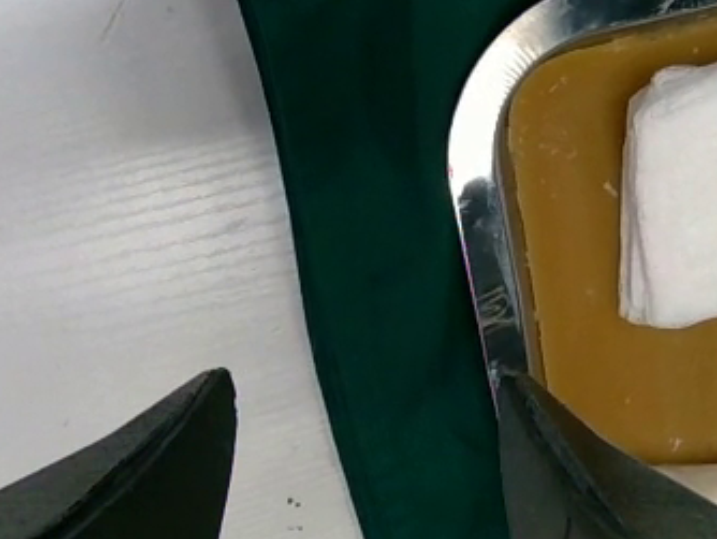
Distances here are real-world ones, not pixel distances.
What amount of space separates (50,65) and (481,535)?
0.608 ft

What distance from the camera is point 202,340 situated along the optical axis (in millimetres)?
228

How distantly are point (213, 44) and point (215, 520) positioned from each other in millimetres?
109

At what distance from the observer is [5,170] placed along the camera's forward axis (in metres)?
0.20

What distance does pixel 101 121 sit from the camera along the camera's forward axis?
7.83 inches

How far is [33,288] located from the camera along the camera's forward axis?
215mm

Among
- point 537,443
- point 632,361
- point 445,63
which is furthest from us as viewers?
point 632,361

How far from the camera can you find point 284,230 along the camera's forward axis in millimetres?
217

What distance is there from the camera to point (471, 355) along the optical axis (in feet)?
0.76

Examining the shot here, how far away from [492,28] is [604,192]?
2.15 inches

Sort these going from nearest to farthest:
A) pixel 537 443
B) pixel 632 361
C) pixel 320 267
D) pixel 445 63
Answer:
1. pixel 537 443
2. pixel 445 63
3. pixel 320 267
4. pixel 632 361

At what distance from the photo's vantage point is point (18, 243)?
0.21m

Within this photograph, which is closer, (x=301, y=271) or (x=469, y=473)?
(x=301, y=271)

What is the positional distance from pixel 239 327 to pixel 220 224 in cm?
3.0

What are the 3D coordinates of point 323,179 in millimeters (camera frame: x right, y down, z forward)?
(-8, -22, 205)

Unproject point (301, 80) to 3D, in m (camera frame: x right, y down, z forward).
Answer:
(-0.013, -0.043, 0.193)

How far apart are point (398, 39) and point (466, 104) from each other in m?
0.02

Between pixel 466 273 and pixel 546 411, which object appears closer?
pixel 546 411

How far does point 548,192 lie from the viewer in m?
0.21

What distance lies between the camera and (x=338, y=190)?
20.6cm

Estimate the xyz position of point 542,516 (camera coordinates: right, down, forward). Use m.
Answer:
(0.024, 0.032, 0.106)

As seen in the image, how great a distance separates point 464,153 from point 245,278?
0.07 m
